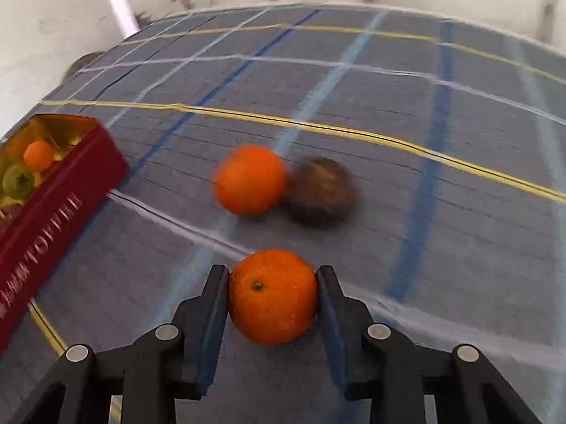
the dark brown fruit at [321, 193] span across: 3.6 cm
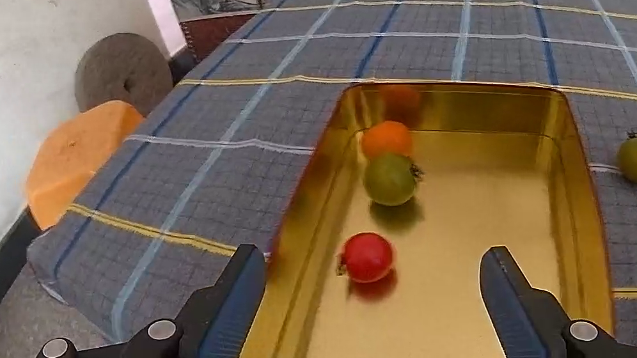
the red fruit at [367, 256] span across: 3.0 cm
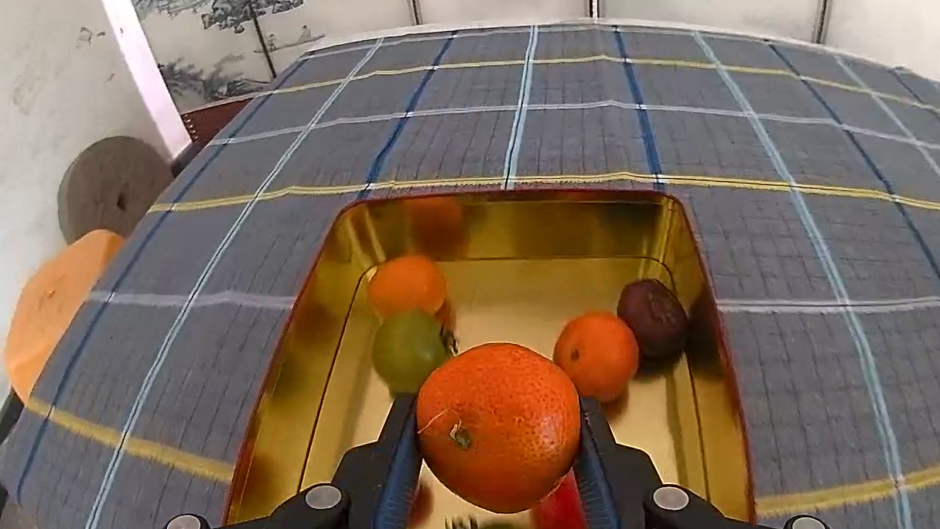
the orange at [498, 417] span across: 3.6 cm
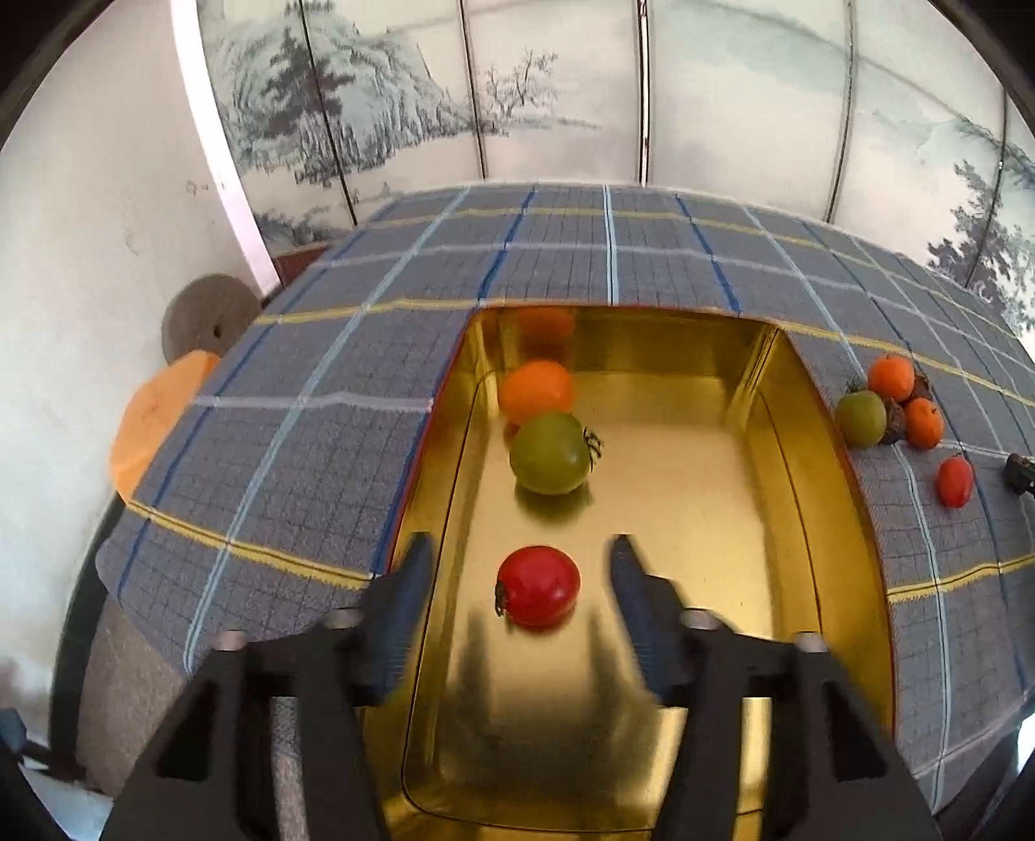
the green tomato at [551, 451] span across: 3.5 cm
